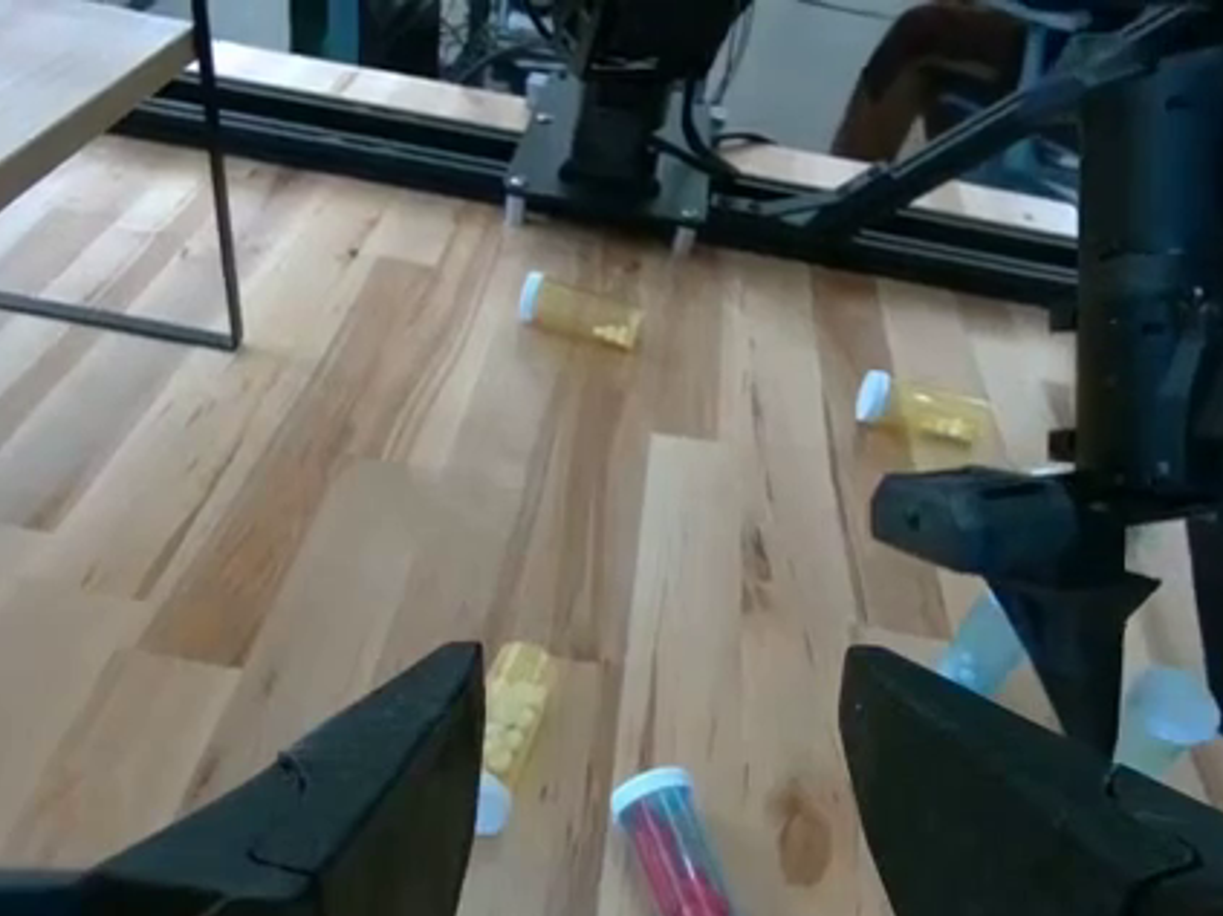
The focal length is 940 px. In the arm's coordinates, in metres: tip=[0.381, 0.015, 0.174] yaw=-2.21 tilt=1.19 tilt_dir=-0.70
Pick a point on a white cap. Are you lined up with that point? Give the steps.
White cap: at (663, 778)
Spot straight below the gripper: below the image
Error right in the image ≈ 0.032 m
Error up in the image ≈ 0.092 m
Image right, in the arm's axes = (cos(yaw), sin(yaw)) = (cos(-2.21), sin(-2.21)) = (-0.597, -0.803)
Image up, in the arm's axes = (-sin(yaw), cos(yaw)) = (0.803, -0.597)
Move = error right × image right + error up × image up = 0.032 × (-0.597, -0.803) + 0.092 × (0.803, -0.597) = (0.055, -0.081) m
Goal = tip + move = (0.381, 0.015) + (0.055, -0.081) = (0.436, -0.066) m
Distance to move = √(0.055² + (-0.081)²) = 0.098 m
Lined up (within 0.02 m)? 0.098 ≥ 0.02, so no
